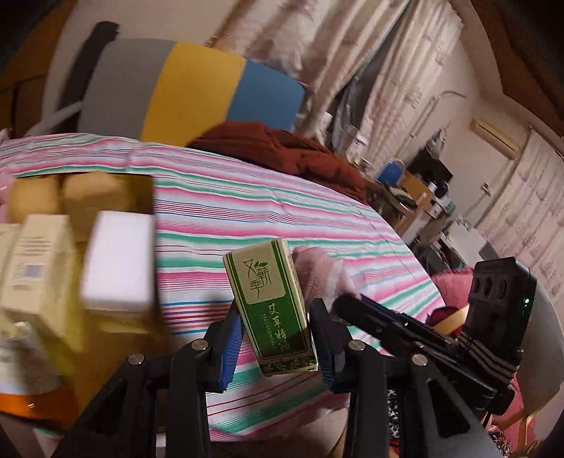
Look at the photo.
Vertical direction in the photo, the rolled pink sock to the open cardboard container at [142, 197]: up.
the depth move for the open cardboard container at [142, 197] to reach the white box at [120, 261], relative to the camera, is closer
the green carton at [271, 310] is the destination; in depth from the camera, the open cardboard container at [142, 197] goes closer
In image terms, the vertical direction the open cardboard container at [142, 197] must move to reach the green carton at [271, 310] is down.
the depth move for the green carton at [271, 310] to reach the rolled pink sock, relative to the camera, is farther
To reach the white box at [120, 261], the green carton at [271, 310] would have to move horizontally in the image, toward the left.
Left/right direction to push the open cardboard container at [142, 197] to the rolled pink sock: right.
